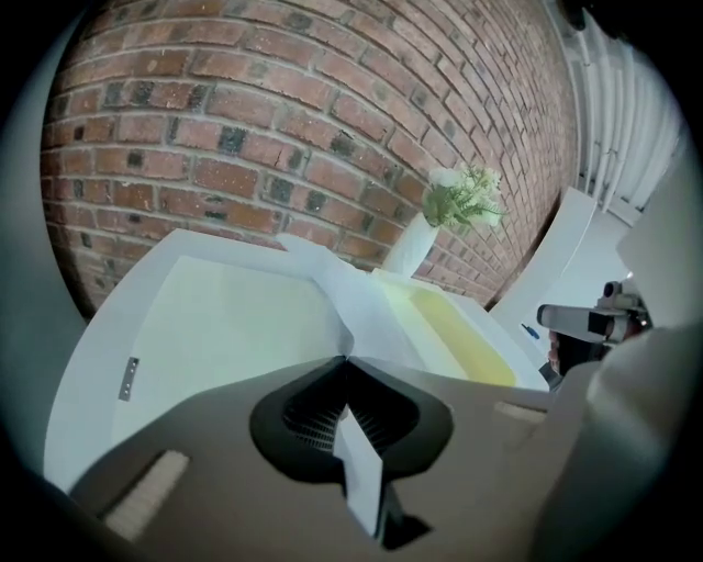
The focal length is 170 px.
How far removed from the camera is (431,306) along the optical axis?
14.18 inches

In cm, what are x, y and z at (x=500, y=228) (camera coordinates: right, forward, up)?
(67.2, 56.6, 22.1)

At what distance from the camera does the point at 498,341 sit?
0.495 m

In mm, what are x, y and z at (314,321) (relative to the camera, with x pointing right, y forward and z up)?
(-44, 209, -55)

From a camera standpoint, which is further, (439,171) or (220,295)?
(439,171)

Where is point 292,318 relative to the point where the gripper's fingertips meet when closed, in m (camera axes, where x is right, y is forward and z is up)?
(-0.077, 0.085, 0.004)

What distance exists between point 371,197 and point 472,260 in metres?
0.588

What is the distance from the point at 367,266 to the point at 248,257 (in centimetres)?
27.9

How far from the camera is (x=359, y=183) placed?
0.294 m

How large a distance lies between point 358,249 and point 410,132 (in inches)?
10.91

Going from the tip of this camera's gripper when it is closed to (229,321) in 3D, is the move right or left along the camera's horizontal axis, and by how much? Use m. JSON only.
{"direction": "left", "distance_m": 0.133}

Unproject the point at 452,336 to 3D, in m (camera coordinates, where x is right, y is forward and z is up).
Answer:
(0.216, 0.303, -0.121)

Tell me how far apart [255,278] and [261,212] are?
0.424 feet

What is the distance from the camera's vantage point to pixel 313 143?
0.737 ft

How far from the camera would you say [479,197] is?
0.219 meters

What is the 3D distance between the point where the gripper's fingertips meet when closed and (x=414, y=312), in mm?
281

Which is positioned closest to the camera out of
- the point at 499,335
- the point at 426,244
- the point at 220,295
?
the point at 220,295

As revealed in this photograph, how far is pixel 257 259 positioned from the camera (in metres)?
0.258

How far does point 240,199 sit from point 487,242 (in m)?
0.855

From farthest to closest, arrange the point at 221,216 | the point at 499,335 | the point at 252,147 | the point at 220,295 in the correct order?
the point at 499,335, the point at 221,216, the point at 252,147, the point at 220,295

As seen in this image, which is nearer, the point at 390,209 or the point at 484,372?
the point at 484,372

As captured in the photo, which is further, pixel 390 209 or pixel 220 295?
pixel 390 209

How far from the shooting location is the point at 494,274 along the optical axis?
2.763 ft

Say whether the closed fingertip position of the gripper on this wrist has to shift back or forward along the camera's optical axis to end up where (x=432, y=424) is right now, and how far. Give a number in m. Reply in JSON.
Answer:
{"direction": "back", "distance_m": 0.071}

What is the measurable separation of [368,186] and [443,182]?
5.49 inches

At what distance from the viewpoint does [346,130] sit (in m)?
0.225

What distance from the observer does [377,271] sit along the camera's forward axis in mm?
297
